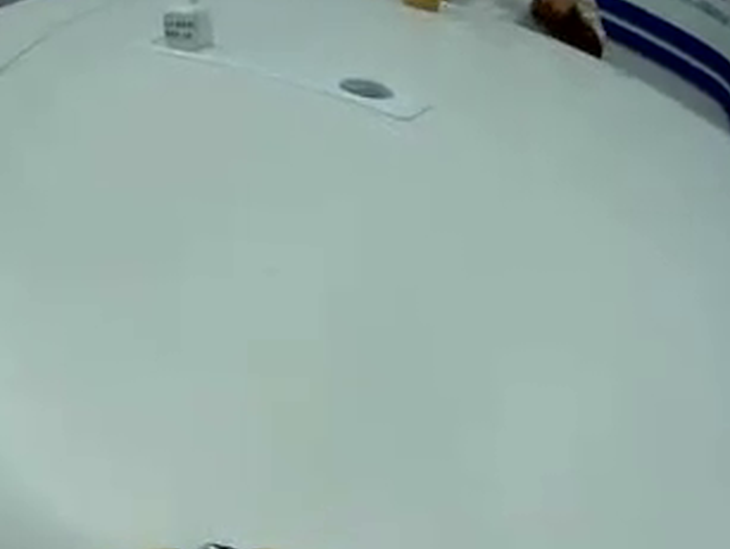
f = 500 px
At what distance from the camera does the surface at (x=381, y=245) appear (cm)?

22.2 centimeters

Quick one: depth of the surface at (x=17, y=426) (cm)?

12.2 centimeters

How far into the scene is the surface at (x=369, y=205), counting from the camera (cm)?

24.4 centimeters

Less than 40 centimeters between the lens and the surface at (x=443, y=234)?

yes

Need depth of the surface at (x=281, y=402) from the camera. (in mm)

152 millimeters

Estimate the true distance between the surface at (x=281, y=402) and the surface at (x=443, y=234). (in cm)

12.2 centimeters

